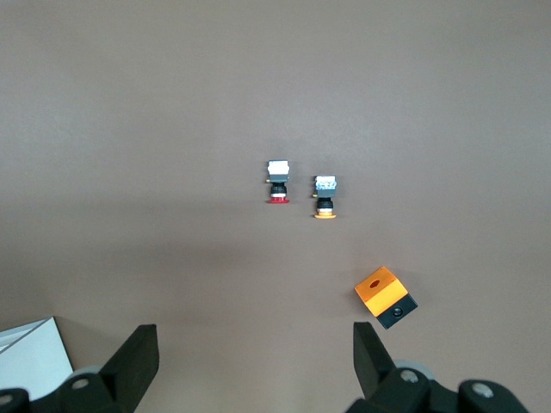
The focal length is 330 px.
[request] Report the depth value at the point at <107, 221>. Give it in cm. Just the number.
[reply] 61.9
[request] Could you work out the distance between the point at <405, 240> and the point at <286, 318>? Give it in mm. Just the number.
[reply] 275
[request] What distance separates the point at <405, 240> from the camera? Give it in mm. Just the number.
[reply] 629
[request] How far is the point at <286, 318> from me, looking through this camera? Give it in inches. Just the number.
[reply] 25.6
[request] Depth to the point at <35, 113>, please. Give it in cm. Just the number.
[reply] 59.1
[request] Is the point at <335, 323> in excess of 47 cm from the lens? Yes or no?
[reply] yes
